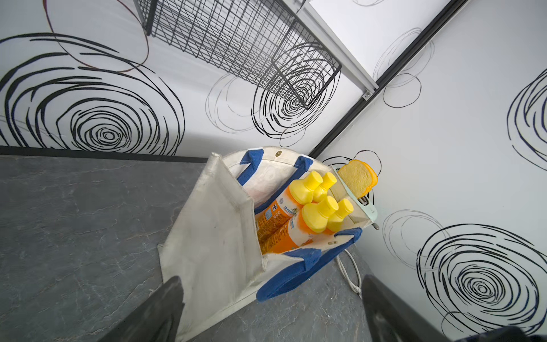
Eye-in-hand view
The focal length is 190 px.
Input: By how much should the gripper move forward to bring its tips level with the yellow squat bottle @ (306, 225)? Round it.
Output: ~21 cm
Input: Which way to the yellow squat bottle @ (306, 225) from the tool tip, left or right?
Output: right
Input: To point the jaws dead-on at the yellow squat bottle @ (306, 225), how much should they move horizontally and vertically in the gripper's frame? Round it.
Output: 6 cm to the right, 15 cm down
